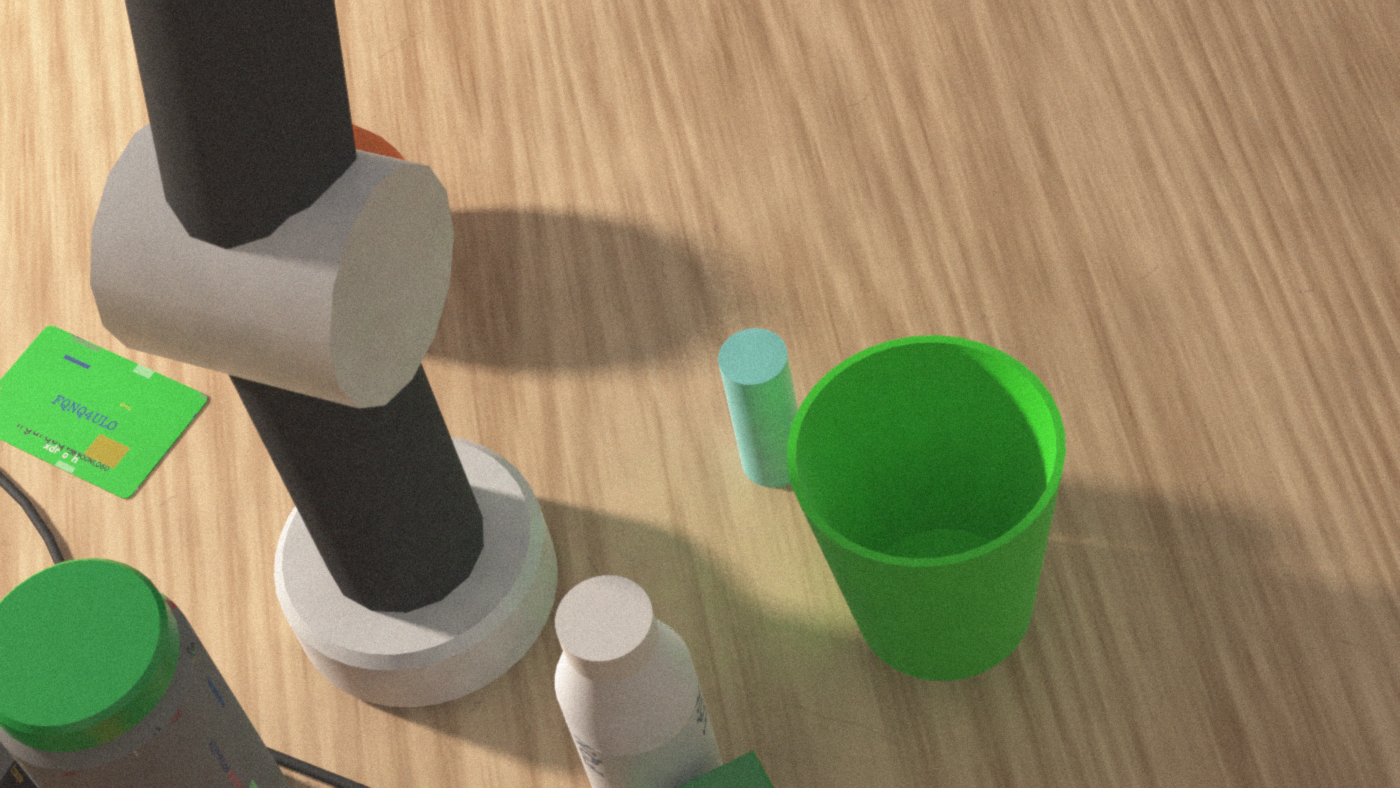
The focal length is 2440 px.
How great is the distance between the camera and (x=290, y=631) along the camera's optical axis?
0.895 meters

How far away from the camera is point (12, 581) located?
0.926 m

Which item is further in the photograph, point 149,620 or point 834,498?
point 834,498

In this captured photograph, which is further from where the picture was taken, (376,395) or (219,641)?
(219,641)

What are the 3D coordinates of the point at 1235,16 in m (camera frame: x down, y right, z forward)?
(-0.155, 0.220, 1.003)

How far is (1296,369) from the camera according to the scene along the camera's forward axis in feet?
2.949

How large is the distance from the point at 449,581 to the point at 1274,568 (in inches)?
11.34

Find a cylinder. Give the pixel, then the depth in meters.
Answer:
(759, 402), 0.857 meters

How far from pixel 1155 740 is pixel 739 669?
14.6 cm

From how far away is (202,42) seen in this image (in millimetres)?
656

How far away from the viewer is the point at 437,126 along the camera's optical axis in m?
1.031

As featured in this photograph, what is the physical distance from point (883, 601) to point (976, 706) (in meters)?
0.070

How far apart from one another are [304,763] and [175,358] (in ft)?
0.611

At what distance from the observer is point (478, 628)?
0.844 metres

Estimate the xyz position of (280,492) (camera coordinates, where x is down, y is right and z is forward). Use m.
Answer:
(0.038, -0.160, 0.932)

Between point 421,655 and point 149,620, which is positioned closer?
point 149,620

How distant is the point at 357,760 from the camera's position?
860 mm

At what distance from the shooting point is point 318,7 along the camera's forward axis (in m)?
0.668

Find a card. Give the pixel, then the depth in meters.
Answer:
[93,411], 0.967 meters
